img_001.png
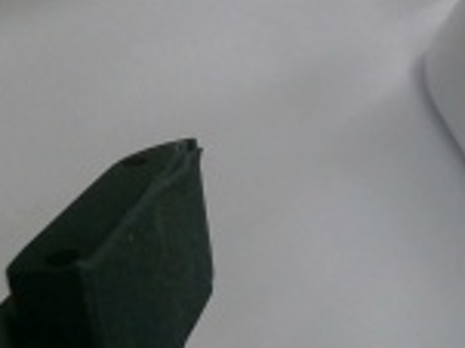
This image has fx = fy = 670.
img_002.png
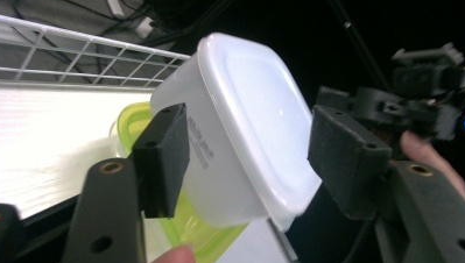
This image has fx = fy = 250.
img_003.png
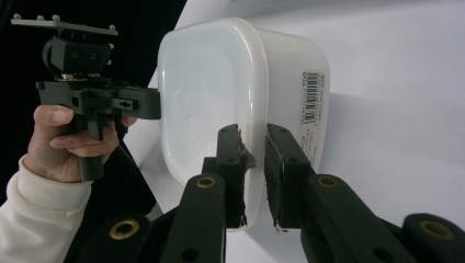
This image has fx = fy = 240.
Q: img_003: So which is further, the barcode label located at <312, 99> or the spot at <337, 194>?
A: The barcode label located at <312, 99> is further.
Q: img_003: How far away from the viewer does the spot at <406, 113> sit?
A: Approximately 135 millimetres.
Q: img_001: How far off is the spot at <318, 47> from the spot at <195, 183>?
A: Around 131 millimetres.
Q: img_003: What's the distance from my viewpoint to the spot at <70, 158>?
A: 279 millimetres, roughly.
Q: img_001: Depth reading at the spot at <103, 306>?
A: Around 78 millimetres.
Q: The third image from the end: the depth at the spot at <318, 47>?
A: 222 millimetres.
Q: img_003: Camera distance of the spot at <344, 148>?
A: Its depth is about 157 millimetres.
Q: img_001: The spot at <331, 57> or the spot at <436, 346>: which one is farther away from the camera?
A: Probably the spot at <331, 57>.
